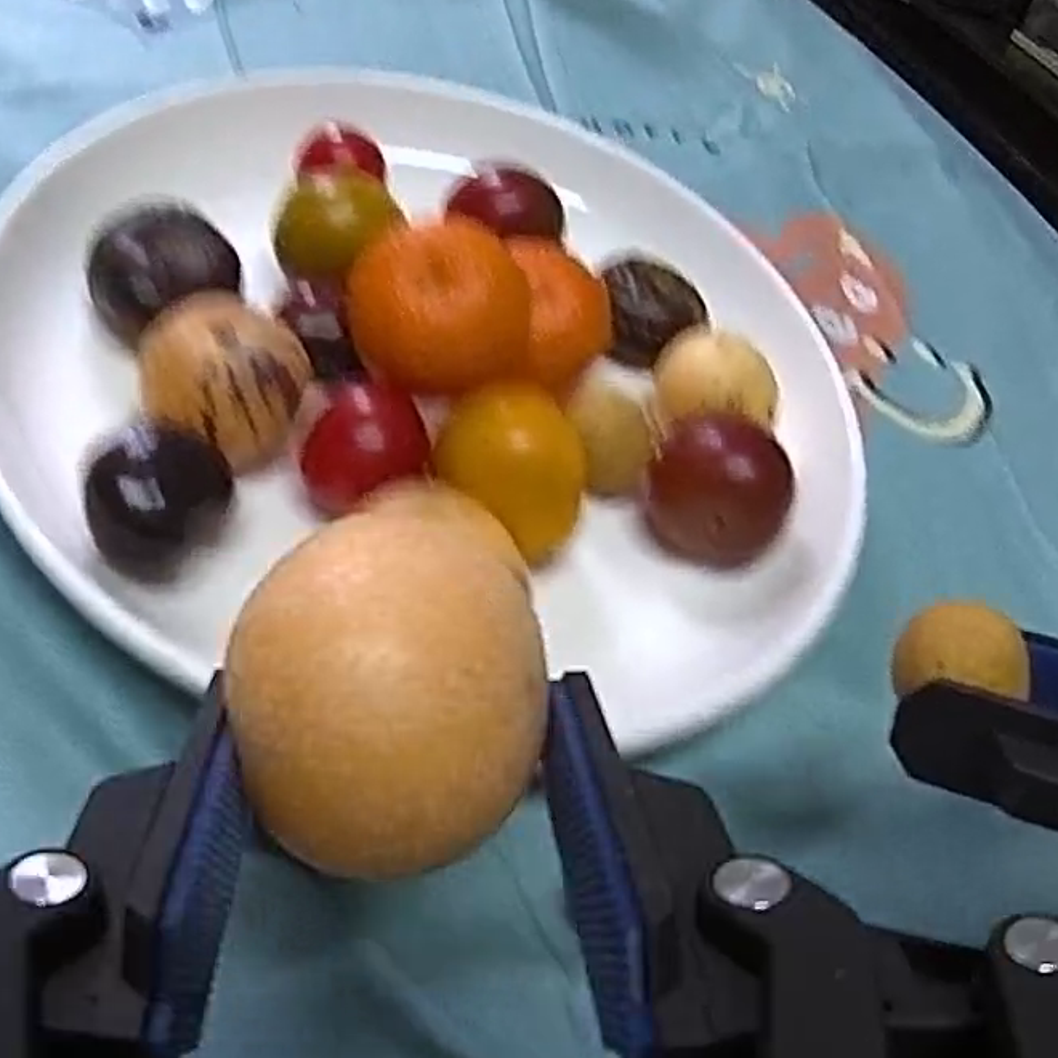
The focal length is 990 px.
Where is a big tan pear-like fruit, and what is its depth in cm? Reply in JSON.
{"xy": [385, 702], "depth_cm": 9.8}
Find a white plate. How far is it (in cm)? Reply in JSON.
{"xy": [29, 326], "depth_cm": 25.3}
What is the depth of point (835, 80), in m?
0.504
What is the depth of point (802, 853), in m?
0.215
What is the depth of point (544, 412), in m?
0.235
